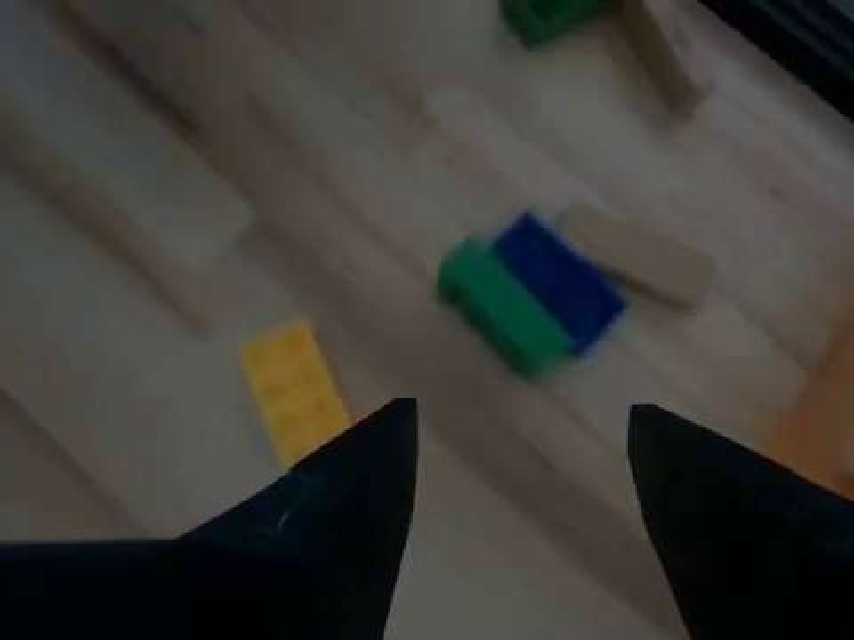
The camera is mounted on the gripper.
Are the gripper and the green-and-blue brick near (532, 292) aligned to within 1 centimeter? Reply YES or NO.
NO
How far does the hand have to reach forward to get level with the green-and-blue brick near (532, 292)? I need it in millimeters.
143
